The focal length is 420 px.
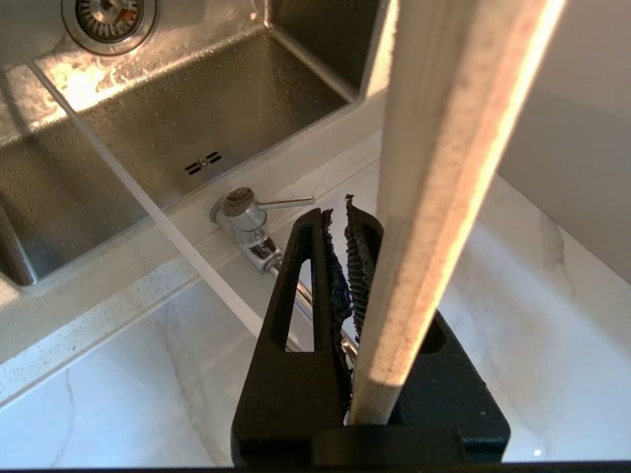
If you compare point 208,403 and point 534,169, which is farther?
point 534,169

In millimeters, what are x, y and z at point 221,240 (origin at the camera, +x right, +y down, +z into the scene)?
(-133, 5, 588)

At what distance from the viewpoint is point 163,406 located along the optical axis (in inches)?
19.67

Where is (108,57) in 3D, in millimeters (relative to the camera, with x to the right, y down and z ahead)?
(-275, -238, 550)

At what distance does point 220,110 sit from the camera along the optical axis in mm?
605

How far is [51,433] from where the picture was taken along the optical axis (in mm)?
473

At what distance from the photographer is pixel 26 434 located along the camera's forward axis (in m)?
0.47

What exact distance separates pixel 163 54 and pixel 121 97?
3.42 inches

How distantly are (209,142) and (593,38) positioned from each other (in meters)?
0.50

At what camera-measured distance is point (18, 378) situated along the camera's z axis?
0.49 metres

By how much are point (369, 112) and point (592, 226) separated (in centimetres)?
38.1

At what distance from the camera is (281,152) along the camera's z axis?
586mm

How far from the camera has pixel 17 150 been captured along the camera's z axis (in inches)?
20.90

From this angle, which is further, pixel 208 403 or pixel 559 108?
pixel 559 108

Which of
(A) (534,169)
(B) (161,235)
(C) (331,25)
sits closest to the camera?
(B) (161,235)

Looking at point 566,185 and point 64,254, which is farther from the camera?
point 566,185

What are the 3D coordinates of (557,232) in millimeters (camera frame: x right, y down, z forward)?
(388, -6, 693)

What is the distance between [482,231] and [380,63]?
0.30 m

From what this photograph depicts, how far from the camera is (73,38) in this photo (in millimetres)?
504

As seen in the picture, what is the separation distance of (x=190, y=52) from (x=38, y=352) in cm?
46.3

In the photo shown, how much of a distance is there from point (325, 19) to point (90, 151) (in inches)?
14.56

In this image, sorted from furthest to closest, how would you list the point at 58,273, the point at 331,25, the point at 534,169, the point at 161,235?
1. the point at 534,169
2. the point at 331,25
3. the point at 161,235
4. the point at 58,273

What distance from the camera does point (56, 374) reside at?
1.657ft
